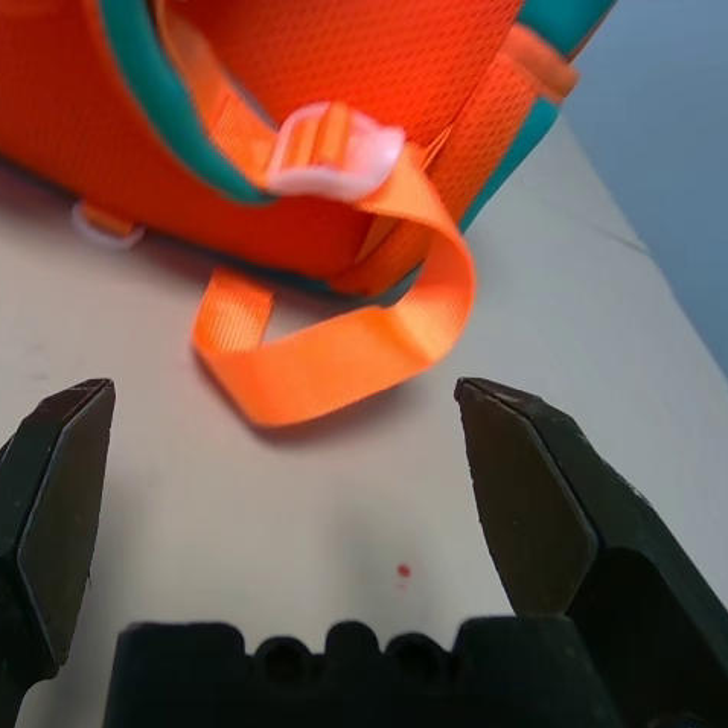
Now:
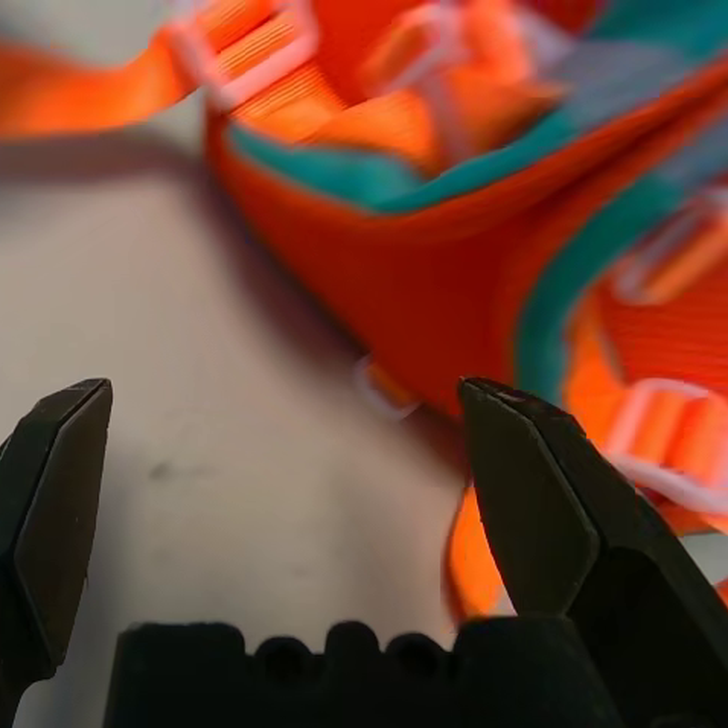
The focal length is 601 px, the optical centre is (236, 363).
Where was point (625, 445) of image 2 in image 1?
[293, 178]
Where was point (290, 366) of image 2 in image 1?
out of view
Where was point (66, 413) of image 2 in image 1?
on the gripper
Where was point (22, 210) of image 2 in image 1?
out of view
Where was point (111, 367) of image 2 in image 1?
out of view
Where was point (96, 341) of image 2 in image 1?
out of view
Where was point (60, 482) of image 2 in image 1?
on the gripper
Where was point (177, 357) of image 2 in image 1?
out of view
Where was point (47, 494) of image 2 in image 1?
on the gripper
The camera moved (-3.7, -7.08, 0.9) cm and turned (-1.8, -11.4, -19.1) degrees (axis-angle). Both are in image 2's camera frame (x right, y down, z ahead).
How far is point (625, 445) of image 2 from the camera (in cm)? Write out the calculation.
In image 1: (293, 178)
Lens distortion: small
Corrected for the turn = (293, 178) rotated by (1.8, 11.4, 19.1) degrees = (482, 199)
Parallax in y = 199 - 445 = -246 px
Pixels from centre = 199 - 363 = -164 px
Depth = (focal length × move down - pixels from centre × move ahead) / parallax = (601 × (-7.08) - (-164) × 0.9) / (-246) = (-4255.08 - (-147.6)) / (-246) = -4107.48 / (-246) = 16.7 cm
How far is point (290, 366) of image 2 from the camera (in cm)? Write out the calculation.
In image 1: out of view, so can't triangulate
Estimated depth ≈ 19.7 cm
